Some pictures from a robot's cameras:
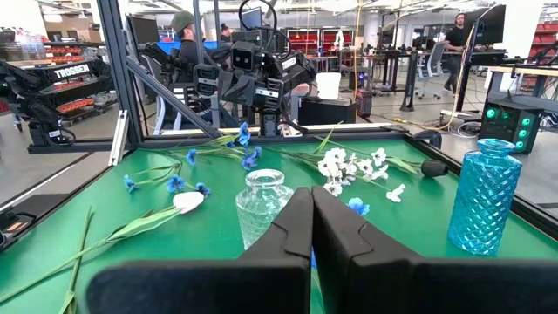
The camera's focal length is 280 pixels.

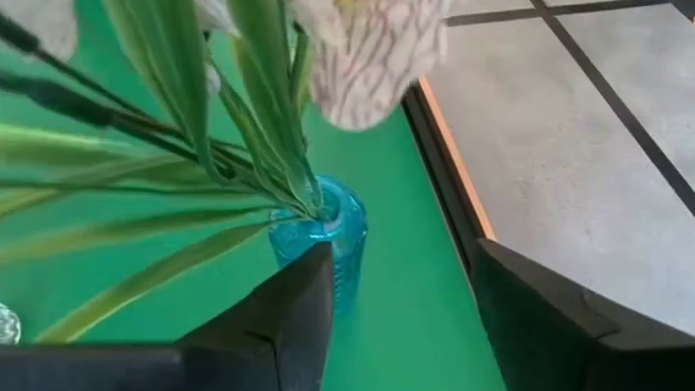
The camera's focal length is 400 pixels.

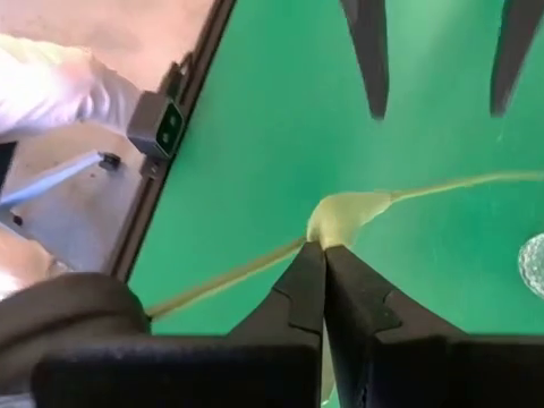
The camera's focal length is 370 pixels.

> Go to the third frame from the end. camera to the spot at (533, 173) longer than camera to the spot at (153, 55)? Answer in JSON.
{"value": true}
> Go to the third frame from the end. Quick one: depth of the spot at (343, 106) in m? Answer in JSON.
{"value_m": 2.65}
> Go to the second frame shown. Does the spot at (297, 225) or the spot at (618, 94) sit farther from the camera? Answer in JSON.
{"value": "spot at (618, 94)"}
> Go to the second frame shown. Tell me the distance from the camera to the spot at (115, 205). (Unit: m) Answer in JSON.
{"value_m": 0.34}
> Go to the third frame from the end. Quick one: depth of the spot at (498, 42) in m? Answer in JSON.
{"value_m": 3.28}
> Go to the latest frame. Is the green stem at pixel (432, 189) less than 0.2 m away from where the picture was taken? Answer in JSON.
{"value": false}
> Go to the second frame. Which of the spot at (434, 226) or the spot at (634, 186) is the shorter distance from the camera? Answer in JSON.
{"value": "spot at (434, 226)"}
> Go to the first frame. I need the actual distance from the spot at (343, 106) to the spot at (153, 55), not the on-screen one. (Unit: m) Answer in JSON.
{"value_m": 1.67}
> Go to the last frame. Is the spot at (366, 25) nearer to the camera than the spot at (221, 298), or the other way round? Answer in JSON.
{"value": "spot at (366, 25)"}
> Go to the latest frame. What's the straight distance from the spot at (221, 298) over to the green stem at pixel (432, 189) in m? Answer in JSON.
{"value_m": 0.22}
